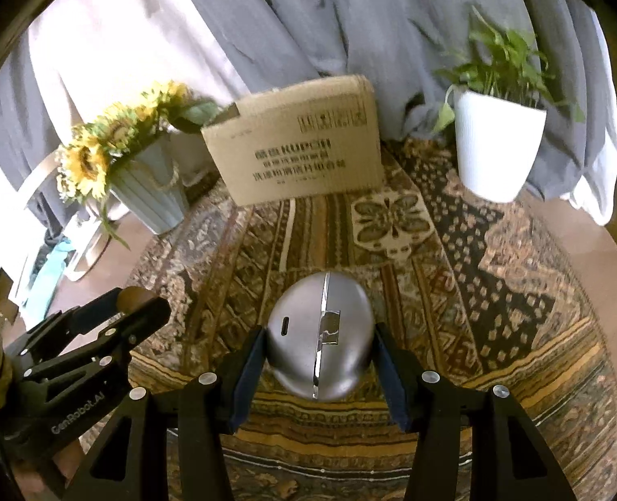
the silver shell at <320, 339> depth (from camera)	9.4 centimeters
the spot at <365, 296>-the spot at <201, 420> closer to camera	The spot at <201, 420>
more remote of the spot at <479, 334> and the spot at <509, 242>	The spot at <509, 242>
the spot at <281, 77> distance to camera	34.9 centimeters
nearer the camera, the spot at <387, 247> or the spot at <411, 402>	The spot at <411, 402>
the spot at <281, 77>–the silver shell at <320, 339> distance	41.9 centimeters
